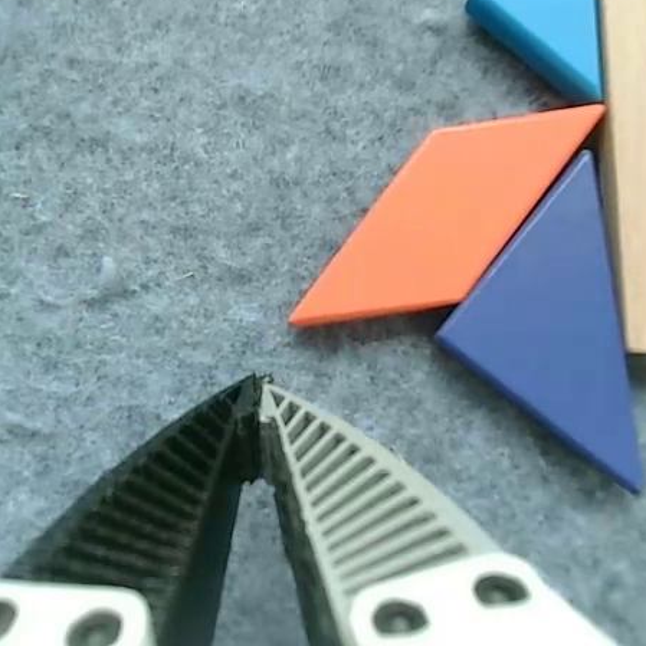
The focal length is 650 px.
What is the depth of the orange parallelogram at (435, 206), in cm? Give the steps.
Actual span ≈ 2.5 cm
Endpoints: (396, 176), (497, 254)
Span in pixels = √((497 − 396)² + (254 − 176)²) = 128 px
Depth = focal length × actual span ÷ span in pixels = 650 × 2.5 ÷ 128 = 12.7 cm
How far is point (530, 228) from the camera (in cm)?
12.5
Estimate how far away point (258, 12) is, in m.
0.144
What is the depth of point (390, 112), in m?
0.139
